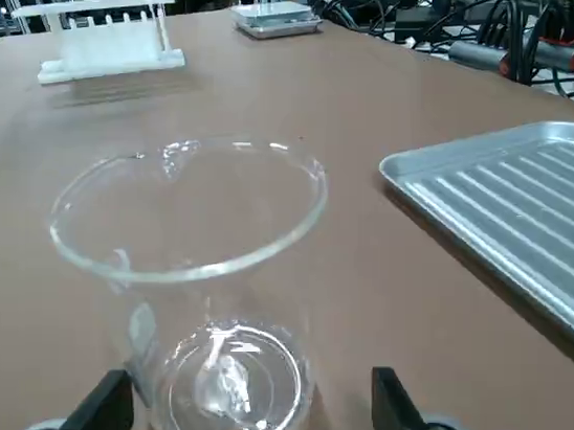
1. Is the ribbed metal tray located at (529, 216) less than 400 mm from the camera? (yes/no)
Yes
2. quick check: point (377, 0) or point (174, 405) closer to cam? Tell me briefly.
Point (174, 405), it seems.
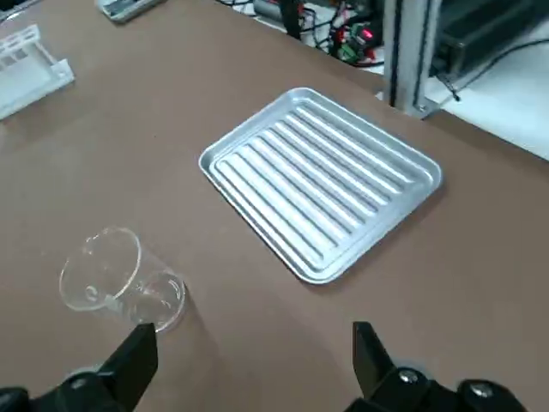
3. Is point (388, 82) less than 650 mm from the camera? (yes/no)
Yes
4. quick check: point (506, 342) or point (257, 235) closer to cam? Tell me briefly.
Point (506, 342), it seems.
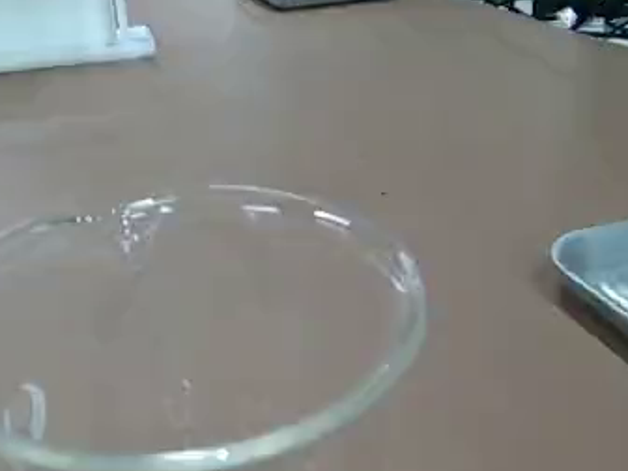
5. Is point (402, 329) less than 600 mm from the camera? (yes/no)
Yes
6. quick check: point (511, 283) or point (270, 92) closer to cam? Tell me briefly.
Point (511, 283), it seems.
